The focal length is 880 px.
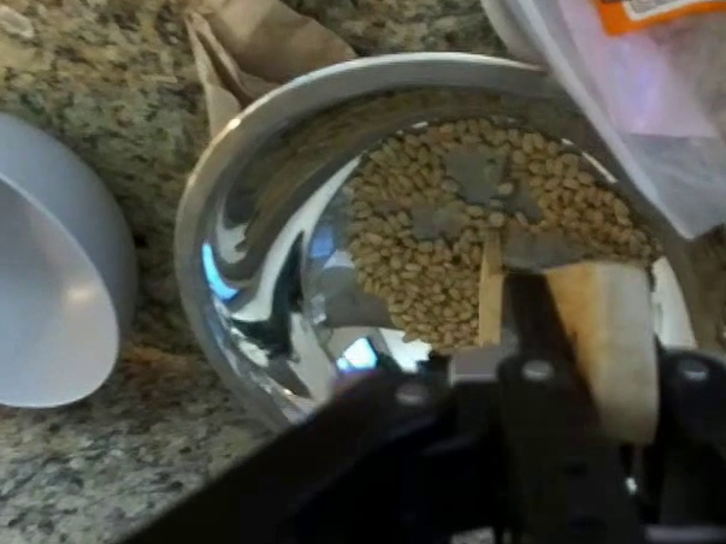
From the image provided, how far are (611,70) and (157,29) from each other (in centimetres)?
24.7

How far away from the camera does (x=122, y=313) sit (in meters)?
0.427

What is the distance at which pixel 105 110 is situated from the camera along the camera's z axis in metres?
0.424

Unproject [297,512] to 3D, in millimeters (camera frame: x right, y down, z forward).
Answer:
(-7, 26, 98)

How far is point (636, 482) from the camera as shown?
0.131 m

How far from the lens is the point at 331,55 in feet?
1.165

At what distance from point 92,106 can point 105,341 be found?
12.5 cm

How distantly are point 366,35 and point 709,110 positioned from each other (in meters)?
0.182

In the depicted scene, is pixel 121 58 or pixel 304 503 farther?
pixel 121 58

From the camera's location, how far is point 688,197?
0.193 metres

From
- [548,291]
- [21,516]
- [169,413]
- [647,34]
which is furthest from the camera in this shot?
[169,413]

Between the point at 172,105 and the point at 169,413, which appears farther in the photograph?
the point at 169,413

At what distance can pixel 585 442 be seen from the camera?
0.103 metres

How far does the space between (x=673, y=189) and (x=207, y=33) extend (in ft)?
0.786

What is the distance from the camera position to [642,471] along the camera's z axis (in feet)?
0.428

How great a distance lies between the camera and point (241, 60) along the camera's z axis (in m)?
0.370

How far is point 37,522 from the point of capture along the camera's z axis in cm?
45.7

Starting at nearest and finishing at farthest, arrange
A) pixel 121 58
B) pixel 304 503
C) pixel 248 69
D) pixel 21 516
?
pixel 304 503
pixel 248 69
pixel 121 58
pixel 21 516

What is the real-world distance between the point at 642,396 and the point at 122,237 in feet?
1.158

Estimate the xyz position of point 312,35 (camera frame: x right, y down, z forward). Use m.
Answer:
(-0.020, -0.096, 0.353)

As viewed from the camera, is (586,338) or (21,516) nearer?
(586,338)

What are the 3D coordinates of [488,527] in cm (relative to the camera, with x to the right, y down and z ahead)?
(1.8, 3.7, 12.8)

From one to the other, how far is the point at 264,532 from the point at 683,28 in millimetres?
168
